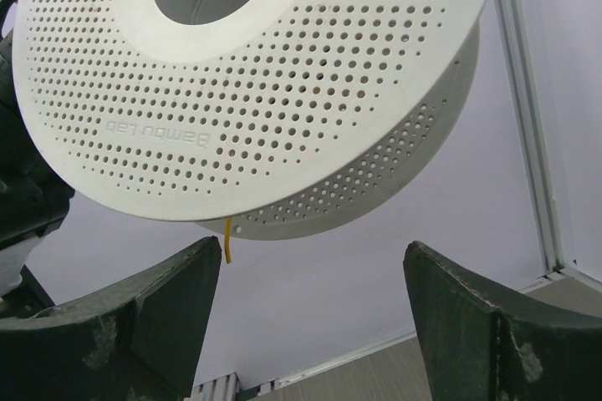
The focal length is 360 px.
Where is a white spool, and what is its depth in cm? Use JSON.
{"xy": [266, 116], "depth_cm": 11.0}
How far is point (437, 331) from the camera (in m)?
0.109
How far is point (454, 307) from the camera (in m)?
0.096
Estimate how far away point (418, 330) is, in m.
0.130
